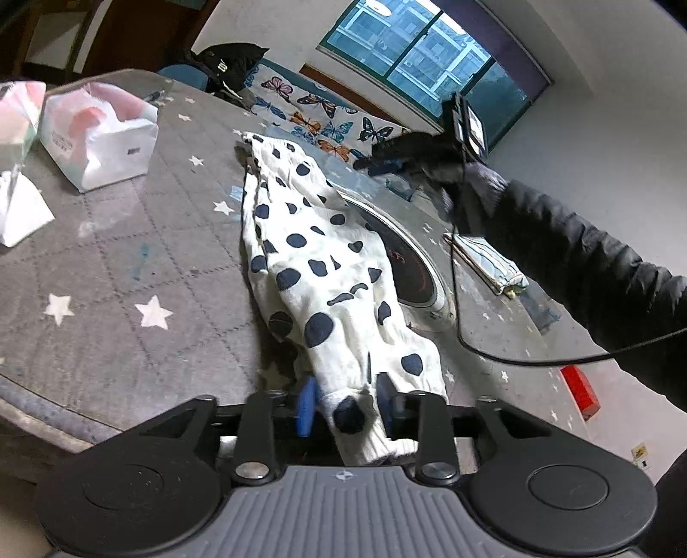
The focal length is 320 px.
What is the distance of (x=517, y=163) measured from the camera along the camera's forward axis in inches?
101.64

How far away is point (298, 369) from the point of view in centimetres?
21.6

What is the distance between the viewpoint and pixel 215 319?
21.0 centimetres

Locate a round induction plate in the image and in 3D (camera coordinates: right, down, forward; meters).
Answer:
(412,271), at (0.102, -0.044, 0.490)

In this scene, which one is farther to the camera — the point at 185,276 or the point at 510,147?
the point at 510,147

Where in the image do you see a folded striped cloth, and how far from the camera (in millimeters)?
(490, 262), 734 millimeters

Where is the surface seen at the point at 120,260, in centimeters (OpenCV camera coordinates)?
(-16.2, -2.8, 18.5)

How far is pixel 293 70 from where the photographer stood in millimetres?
1763

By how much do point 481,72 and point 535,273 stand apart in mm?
3202

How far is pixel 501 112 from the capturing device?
265.8 cm

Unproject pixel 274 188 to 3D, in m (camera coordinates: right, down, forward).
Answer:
(-0.088, -0.132, 0.360)

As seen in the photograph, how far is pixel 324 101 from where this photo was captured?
173.3 cm

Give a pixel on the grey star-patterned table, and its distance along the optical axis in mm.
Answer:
[107,258], 179 mm

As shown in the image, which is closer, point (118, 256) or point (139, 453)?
point (139, 453)

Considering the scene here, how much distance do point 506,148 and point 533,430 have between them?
3520 millimetres

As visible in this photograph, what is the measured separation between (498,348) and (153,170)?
0.56 meters

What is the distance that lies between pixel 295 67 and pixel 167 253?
2171 millimetres

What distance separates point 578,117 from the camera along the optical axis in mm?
1989

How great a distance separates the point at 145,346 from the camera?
16.2 cm

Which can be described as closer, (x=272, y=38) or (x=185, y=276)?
(x=185, y=276)
